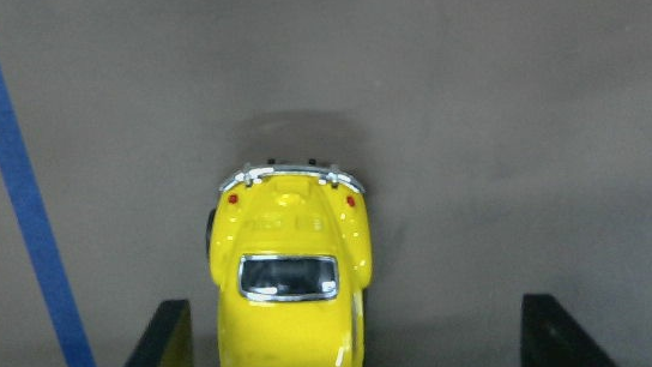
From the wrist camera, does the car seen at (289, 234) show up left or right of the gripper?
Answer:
Hmm, left.
